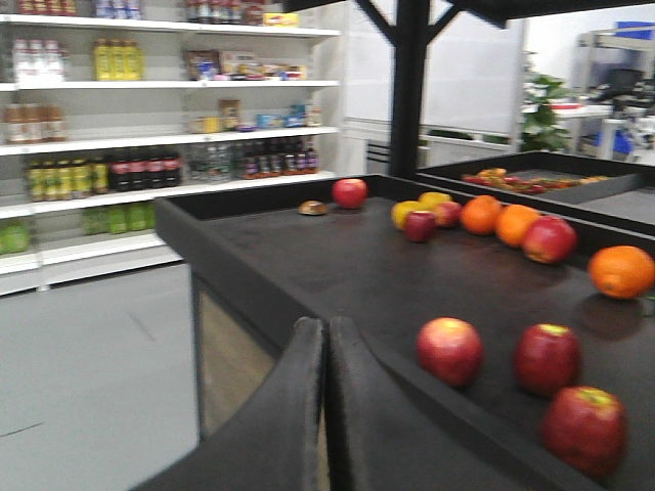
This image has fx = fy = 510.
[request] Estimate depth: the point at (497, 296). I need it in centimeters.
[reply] 87.6 cm.
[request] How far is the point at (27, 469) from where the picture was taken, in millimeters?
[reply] 1407 mm.
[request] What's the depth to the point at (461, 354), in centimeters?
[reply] 58.7 cm.
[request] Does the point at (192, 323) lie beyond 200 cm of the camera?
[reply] Nope.
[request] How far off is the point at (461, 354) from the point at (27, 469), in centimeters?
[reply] 137.5 cm.
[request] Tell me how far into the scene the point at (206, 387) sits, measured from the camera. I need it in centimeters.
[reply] 132.2 cm.
